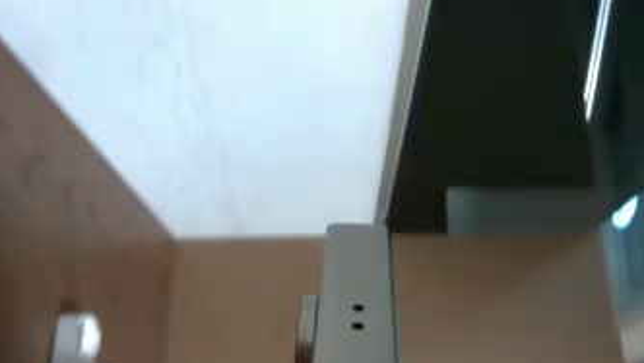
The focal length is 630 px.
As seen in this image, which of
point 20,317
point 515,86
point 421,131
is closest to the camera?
point 20,317

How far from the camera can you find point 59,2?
1.717ft

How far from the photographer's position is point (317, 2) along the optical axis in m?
0.528

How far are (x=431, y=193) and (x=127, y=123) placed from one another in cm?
51.5

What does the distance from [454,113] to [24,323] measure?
576mm

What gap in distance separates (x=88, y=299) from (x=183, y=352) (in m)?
0.358

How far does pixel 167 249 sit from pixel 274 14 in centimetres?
66.1

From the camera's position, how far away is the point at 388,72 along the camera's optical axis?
633 millimetres

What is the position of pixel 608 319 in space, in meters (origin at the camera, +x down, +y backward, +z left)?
(0.231, -1.029, -0.481)

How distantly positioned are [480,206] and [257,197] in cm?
41.6

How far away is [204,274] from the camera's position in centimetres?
112.1

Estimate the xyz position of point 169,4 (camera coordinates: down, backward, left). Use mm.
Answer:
(-144, -526, 124)

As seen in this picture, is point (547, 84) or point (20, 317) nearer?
point (20, 317)

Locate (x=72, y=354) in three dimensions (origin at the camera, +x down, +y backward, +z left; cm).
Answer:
(17.8, -64.9, 25.6)

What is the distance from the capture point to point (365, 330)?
89 mm

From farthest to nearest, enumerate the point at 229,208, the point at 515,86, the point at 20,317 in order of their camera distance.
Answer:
1. the point at 229,208
2. the point at 515,86
3. the point at 20,317

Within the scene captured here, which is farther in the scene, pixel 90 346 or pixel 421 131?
pixel 421 131

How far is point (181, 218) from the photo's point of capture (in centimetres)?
105.3

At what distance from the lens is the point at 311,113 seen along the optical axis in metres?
0.714

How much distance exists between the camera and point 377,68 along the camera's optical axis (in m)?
0.628

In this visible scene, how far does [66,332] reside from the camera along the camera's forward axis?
66.0cm

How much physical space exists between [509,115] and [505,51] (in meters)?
0.148

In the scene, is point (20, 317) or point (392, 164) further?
point (392, 164)
